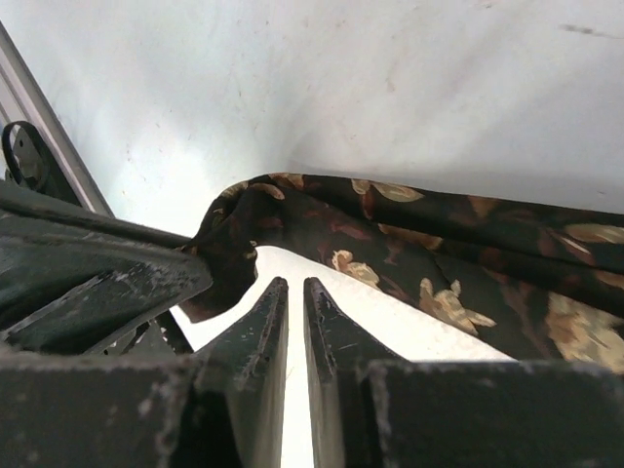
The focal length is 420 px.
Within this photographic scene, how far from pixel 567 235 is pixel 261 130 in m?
0.142

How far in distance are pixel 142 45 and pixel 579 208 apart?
0.244 metres

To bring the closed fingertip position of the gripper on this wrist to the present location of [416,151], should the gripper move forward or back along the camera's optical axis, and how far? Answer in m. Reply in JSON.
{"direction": "forward", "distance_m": 0.024}

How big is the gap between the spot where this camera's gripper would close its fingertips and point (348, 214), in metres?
0.054

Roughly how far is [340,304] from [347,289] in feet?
0.301

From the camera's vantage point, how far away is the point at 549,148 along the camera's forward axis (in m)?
0.148

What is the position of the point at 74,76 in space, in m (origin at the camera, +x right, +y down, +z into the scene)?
(-0.171, -0.113, 0.294)

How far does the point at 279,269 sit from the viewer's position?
224 millimetres

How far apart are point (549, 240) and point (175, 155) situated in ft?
0.661

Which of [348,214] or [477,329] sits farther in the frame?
[348,214]

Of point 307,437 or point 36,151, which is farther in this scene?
point 36,151

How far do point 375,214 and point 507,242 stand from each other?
5.3 cm

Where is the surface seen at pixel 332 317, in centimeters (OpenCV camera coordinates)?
(0.5, 2.0, 10.1)

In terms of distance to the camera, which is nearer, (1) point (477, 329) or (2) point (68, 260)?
(2) point (68, 260)

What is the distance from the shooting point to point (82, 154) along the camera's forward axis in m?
0.307

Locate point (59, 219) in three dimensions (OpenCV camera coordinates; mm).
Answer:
(-83, -5, 135)

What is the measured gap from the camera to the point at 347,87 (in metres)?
0.184

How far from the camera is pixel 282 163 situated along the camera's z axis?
0.689ft

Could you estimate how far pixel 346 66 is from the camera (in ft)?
0.599

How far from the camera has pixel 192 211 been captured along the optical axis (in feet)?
0.826

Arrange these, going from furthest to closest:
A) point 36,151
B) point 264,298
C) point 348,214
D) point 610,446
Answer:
point 36,151 > point 348,214 > point 264,298 > point 610,446

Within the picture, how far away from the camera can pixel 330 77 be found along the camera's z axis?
7.38 inches

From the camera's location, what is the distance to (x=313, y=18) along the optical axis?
18.7cm

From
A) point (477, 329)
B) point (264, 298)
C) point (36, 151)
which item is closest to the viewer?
point (264, 298)

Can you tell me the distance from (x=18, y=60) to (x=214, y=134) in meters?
0.240

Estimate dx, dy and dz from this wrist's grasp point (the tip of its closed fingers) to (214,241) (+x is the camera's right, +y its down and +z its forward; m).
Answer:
(-0.031, -0.015, 0.013)

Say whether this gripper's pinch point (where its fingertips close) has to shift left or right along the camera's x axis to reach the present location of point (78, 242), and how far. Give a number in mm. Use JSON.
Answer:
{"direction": "left", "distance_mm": 68}
